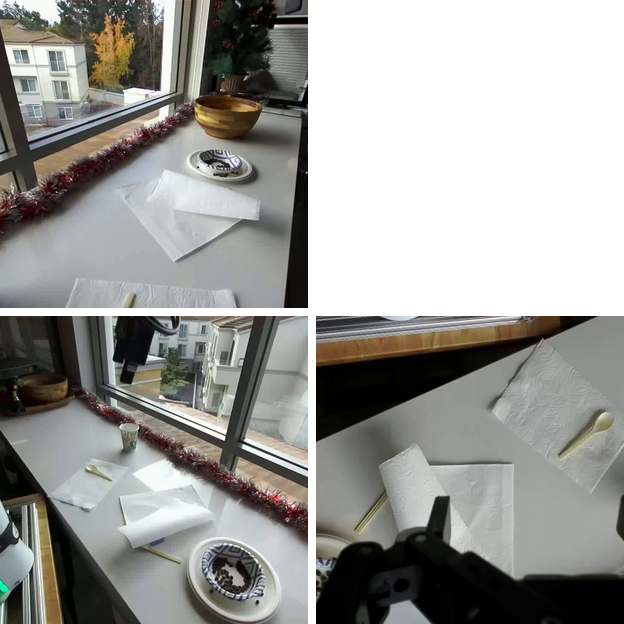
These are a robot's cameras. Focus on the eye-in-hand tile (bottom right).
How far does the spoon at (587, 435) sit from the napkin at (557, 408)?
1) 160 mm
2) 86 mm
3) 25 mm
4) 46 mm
2
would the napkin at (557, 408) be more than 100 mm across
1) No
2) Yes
2
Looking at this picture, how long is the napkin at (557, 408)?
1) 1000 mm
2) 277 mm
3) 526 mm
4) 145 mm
2
